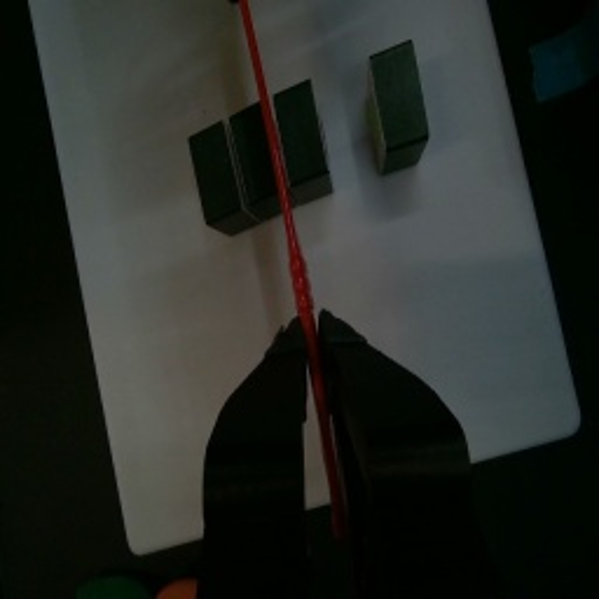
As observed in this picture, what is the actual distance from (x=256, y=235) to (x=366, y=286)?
6.9cm

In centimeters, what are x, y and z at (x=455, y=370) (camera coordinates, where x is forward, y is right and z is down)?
(20.7, 8.7, 3.0)

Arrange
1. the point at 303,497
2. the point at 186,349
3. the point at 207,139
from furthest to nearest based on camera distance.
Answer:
the point at 186,349
the point at 207,139
the point at 303,497

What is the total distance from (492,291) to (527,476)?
0.262 feet

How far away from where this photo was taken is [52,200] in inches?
9.18

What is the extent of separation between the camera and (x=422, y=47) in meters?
0.21

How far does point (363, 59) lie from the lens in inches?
8.29

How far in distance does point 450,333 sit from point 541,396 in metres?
0.05

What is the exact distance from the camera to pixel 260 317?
0.22m

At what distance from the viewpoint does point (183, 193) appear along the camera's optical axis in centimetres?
22.3

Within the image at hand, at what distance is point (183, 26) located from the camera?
22.1cm

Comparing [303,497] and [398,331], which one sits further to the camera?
[398,331]

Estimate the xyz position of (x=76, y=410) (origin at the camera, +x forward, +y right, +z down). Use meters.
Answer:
(0.235, -0.146, 0.054)

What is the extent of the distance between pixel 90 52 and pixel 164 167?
0.247ft

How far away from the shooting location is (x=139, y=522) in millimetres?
229

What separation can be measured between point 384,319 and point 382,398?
13.1 centimetres

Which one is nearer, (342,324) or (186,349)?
(342,324)

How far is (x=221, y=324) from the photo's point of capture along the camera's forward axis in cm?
22.2

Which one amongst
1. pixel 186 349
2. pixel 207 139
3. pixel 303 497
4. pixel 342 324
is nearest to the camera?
pixel 303 497

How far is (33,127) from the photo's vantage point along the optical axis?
0.23 m

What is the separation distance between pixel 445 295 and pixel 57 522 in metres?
0.27

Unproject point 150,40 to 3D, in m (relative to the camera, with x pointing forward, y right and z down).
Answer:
(0.224, -0.093, -0.120)
